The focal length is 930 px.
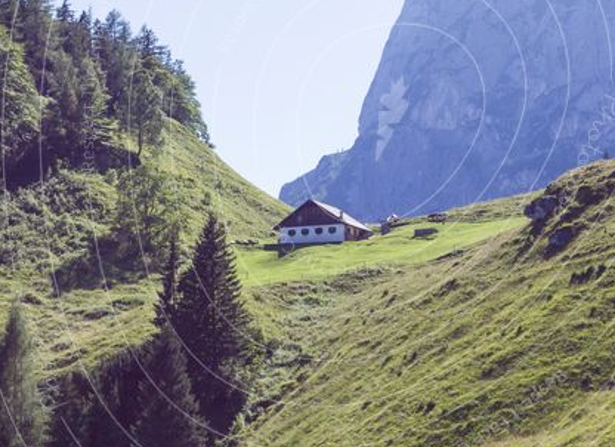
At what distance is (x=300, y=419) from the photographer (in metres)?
69.9

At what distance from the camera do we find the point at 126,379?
263 feet

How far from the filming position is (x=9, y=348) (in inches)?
3085

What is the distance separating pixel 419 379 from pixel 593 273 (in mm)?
14597

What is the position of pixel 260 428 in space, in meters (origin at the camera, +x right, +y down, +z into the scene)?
(-3.45, 15.60, 73.02)

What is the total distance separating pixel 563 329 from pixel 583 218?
758 inches

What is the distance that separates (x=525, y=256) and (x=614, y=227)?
8124mm

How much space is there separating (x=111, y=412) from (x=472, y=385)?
103 feet

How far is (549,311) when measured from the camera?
63.6 meters

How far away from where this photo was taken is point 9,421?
233 feet

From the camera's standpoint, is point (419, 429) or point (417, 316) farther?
point (417, 316)

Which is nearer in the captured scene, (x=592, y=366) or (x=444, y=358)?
(x=592, y=366)

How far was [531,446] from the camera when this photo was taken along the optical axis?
49305 mm

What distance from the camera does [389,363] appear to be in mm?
70480

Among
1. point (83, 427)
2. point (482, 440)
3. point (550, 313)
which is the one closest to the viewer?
point (482, 440)

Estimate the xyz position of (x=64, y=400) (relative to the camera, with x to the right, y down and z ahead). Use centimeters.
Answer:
(-1961, 1426, 7891)

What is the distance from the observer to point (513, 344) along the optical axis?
201 ft

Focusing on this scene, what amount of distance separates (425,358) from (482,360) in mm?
6908

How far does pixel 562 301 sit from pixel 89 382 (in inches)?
1534

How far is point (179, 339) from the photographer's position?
8197cm

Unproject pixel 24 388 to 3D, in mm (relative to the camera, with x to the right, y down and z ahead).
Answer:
(-21773, 12662, 75406)

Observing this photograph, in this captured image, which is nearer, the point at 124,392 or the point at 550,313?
the point at 550,313

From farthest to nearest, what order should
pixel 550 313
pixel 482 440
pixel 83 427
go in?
pixel 83 427 > pixel 550 313 > pixel 482 440
